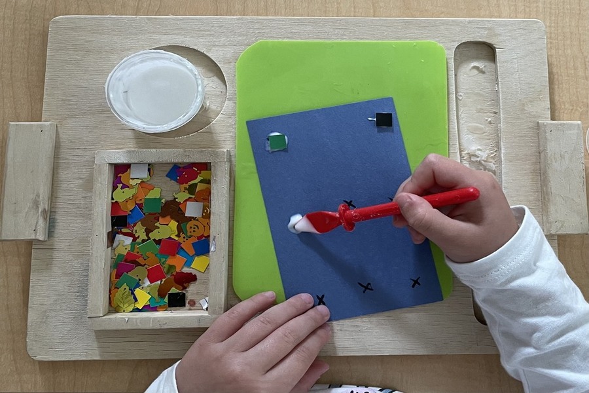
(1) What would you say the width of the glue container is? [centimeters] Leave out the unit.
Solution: 7.3
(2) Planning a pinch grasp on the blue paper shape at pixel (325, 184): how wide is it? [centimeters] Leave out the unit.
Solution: 12.6
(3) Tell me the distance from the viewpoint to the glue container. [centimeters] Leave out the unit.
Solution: 51.6
